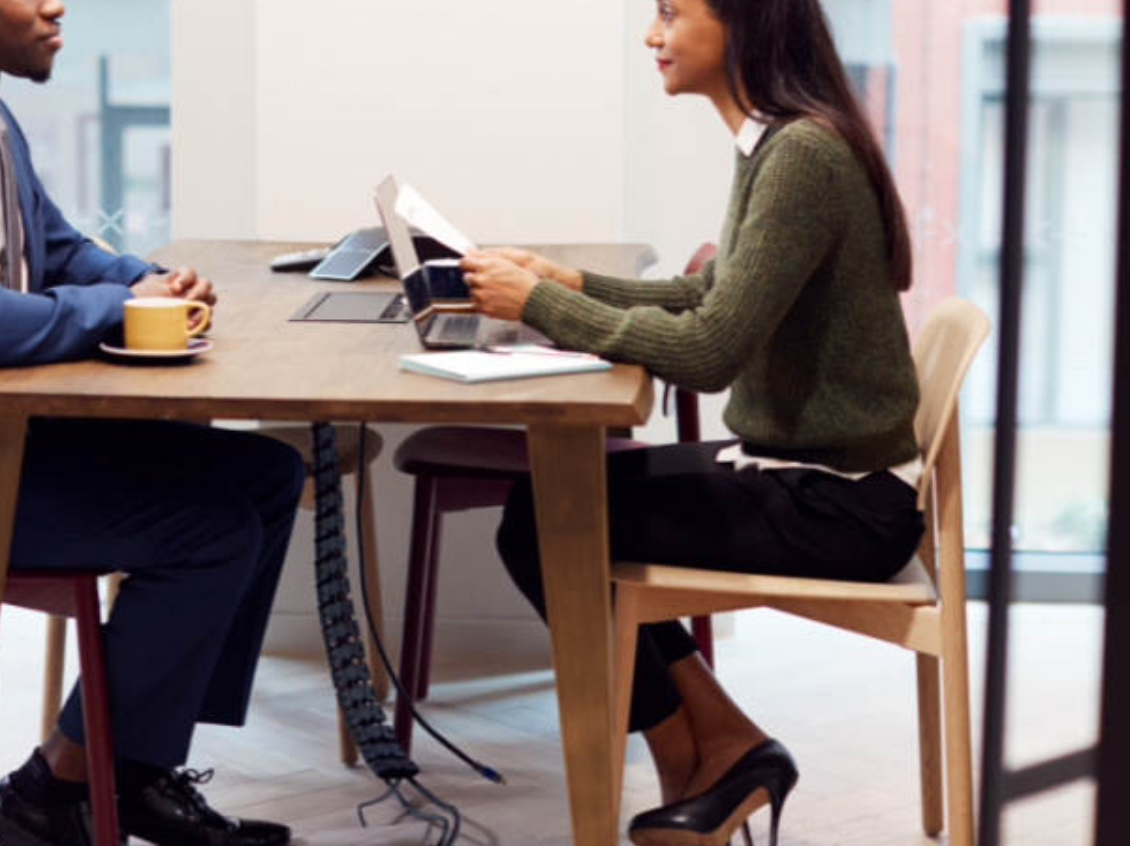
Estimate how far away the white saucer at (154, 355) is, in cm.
203.5
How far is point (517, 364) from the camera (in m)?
2.014
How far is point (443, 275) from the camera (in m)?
2.273
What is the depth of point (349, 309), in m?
2.490
